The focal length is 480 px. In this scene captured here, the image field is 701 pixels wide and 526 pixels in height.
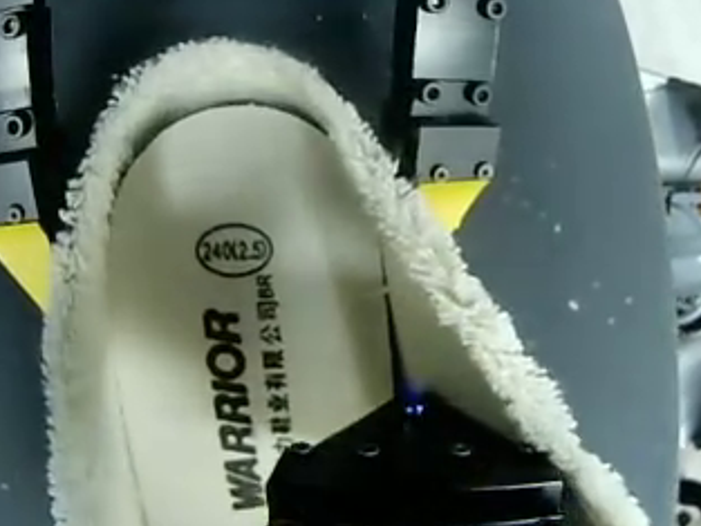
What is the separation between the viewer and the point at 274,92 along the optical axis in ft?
0.316

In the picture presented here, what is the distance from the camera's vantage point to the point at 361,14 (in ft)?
0.472

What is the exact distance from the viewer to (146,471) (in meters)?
0.096

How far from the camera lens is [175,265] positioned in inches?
3.90

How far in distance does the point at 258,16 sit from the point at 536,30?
0.112 metres

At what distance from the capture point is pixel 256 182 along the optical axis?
10.0 cm

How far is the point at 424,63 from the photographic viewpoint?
91mm

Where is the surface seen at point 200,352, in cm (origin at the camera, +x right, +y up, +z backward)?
(-3.4, -2.0, -10.2)

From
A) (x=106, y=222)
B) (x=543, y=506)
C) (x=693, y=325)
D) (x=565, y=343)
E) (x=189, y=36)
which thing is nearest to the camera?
(x=543, y=506)

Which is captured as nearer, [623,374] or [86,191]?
[86,191]

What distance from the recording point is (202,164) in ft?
0.319

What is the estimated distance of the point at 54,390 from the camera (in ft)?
0.251

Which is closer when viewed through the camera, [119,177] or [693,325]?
[119,177]

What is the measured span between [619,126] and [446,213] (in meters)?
0.127

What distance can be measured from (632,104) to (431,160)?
149 millimetres

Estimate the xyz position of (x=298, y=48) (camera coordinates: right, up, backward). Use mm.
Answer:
(-18, 67, -137)

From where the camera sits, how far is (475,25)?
90 millimetres

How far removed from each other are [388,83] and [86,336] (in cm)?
11.5

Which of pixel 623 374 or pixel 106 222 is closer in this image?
pixel 106 222

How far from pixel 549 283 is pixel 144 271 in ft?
0.432

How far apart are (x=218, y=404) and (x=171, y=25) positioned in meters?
0.110

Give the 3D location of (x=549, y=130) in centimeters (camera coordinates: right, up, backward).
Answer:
(7.5, 5.0, -16.3)

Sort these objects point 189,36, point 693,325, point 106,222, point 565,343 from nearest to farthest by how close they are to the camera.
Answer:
point 106,222 < point 189,36 < point 565,343 < point 693,325
